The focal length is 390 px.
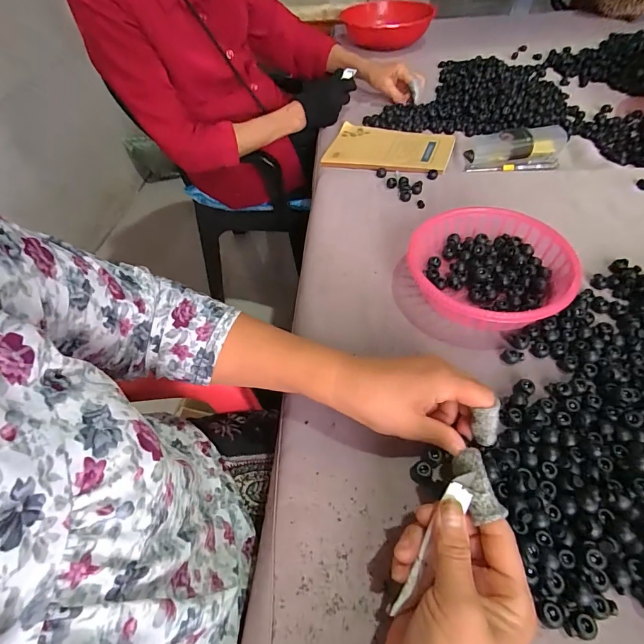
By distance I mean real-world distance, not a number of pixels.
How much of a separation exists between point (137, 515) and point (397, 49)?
49.06 inches

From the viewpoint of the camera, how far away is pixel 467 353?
399mm

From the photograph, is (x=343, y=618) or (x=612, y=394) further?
(x=612, y=394)

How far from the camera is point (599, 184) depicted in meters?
0.566

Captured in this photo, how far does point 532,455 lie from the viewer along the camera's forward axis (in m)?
0.317

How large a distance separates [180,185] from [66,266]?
1.687 meters

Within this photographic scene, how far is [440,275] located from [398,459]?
0.222 m

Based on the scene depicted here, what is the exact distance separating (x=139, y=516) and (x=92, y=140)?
5.934 feet

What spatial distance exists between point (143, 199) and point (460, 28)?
140.6cm

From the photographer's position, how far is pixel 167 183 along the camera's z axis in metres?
1.748

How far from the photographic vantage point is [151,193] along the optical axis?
1.752 meters

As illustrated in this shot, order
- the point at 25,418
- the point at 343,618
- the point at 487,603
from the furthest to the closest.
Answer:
the point at 343,618, the point at 487,603, the point at 25,418

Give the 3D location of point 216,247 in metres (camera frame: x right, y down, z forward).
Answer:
(-0.295, -0.207, 1.079)

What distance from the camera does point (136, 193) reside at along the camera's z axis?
5.662ft

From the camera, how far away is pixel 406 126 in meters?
0.743

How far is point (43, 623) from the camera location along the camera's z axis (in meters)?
0.169

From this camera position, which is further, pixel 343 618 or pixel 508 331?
pixel 508 331

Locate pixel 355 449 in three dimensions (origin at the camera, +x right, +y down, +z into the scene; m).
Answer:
(0.029, 0.114, 0.344)

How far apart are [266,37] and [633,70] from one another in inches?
31.34

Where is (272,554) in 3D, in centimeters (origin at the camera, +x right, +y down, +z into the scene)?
(-3.8, 18.0, 29.8)

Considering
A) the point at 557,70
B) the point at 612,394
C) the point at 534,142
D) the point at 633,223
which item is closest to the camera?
the point at 612,394

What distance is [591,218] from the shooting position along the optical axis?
1.715 feet

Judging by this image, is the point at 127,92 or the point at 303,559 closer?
the point at 303,559
